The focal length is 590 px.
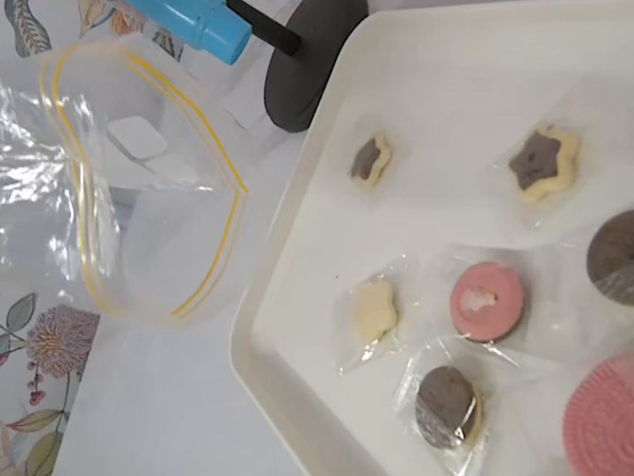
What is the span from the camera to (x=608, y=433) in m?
0.189

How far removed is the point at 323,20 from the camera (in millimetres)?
425

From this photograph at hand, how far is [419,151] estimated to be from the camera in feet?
1.028

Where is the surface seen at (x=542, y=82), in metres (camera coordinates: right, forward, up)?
(0.095, 0.260, 0.063)

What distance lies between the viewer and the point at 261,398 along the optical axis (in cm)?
34.4

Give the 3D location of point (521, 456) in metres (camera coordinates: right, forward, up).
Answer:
(0.071, 0.215, -0.071)

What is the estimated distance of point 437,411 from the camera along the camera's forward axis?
25.1 centimetres

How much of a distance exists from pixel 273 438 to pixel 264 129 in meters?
0.243

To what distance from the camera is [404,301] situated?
0.952 ft

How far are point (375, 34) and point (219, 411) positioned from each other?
0.847 ft

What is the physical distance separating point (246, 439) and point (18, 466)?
1.686 feet

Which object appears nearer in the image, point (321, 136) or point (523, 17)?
point (523, 17)

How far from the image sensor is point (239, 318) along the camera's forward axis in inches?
15.58

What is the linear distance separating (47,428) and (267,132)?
1.695 ft

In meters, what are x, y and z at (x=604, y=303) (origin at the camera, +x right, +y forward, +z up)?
(0.096, 0.208, -0.020)

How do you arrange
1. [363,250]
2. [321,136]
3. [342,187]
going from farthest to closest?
1. [321,136]
2. [342,187]
3. [363,250]

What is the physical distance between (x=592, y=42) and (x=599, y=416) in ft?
0.446

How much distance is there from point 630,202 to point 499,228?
0.054 meters

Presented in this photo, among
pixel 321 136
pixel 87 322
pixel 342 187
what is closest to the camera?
pixel 342 187

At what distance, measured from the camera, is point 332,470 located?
0.291 metres

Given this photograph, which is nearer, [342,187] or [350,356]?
[350,356]

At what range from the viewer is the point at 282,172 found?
0.446m

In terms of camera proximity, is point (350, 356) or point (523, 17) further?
point (350, 356)
